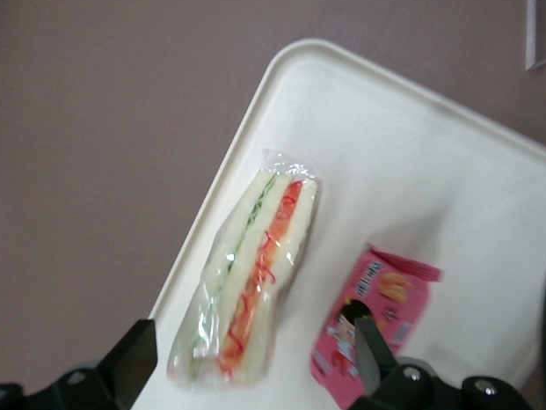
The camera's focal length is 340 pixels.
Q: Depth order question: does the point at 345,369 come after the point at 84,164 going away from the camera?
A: No
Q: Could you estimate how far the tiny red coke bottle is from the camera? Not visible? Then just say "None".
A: None
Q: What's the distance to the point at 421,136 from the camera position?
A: About 24 centimetres
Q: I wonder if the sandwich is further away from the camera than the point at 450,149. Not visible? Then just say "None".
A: No
